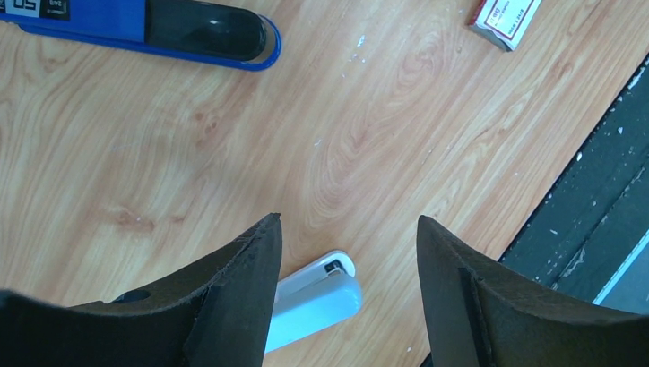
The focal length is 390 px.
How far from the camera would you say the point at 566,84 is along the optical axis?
30.3cm

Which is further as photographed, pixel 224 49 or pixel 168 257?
pixel 168 257

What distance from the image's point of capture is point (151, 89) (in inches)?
10.47

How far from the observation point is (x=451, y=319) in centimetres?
9.7

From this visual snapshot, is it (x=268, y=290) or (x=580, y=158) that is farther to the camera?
(x=580, y=158)

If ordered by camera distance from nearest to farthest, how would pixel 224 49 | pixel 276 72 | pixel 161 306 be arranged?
pixel 161 306 < pixel 224 49 < pixel 276 72

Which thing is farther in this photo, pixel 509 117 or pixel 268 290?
pixel 509 117

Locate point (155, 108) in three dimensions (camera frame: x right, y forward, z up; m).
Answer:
(-0.114, 0.270, 0.051)

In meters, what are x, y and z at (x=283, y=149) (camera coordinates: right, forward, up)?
(-0.030, 0.290, 0.025)

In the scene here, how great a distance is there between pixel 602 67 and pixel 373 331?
30.0 cm

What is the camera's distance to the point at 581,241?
1.134 feet

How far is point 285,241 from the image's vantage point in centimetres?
31.1

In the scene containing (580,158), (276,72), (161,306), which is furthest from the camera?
(580,158)

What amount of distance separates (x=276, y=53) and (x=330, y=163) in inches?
3.48

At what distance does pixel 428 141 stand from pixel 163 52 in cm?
19.8

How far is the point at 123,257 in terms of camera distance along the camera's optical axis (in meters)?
0.297

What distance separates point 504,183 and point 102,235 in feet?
1.043

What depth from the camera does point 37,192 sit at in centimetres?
27.6

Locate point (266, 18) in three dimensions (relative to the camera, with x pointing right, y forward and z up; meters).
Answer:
(-0.038, 0.258, 0.110)

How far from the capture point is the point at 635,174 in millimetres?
333

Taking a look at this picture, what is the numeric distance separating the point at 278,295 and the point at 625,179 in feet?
1.068

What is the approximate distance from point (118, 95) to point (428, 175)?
0.761ft

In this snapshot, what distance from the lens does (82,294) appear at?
0.301m
